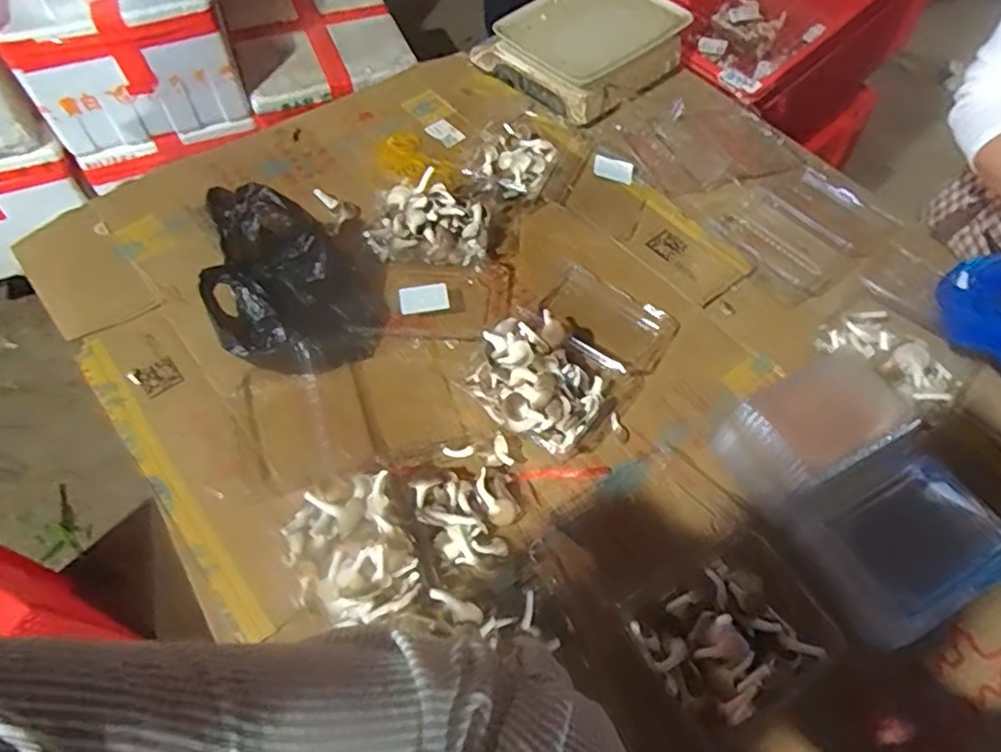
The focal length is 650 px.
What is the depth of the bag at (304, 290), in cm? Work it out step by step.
Opposite edges: (271, 187), (271, 371)
Actual size ~ 22.8 cm
Apparent size = 371 - 187 = 184 px
Depth = focal length * actual size / apparent size = 650 * 22.8 / 184 = 80.5 cm
